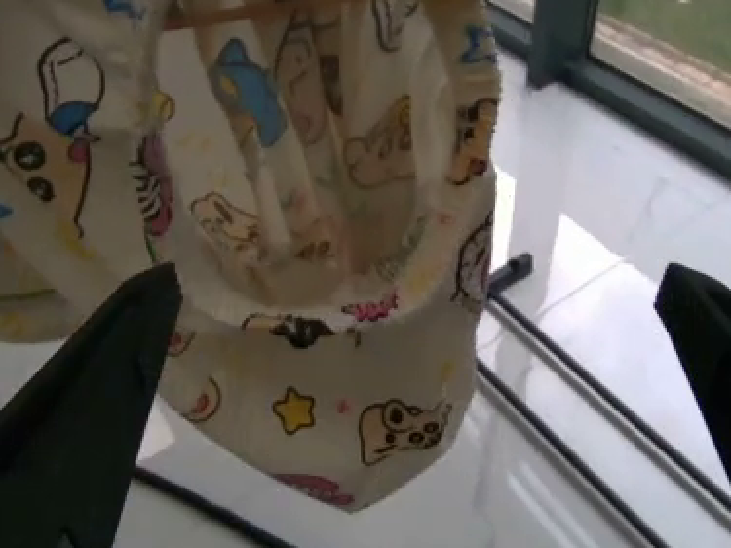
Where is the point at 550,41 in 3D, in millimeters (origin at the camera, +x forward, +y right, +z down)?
(1684, 488, -614)

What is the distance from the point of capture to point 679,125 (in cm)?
152.9

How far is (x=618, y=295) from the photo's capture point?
4.313 ft

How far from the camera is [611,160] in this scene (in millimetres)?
1544

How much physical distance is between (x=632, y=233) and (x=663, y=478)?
559 millimetres

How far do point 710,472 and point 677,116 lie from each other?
0.892m

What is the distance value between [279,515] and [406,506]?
0.732ft

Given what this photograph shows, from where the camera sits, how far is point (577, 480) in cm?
109.6

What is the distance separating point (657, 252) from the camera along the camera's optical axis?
53.47 inches

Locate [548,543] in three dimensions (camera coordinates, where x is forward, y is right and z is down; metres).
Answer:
(1.042, 0.307, 0.453)

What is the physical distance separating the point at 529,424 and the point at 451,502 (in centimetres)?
21.1

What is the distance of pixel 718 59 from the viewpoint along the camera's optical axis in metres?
1.466

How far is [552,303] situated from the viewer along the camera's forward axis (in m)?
1.335

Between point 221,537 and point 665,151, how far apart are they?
131.4 centimetres

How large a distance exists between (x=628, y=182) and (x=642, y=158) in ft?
0.285

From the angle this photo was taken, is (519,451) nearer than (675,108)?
Yes

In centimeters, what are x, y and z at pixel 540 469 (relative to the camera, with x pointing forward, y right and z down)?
(112.1, 31.4, 35.0)

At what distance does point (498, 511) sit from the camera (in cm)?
108.2

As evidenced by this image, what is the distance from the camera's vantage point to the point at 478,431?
1176 mm
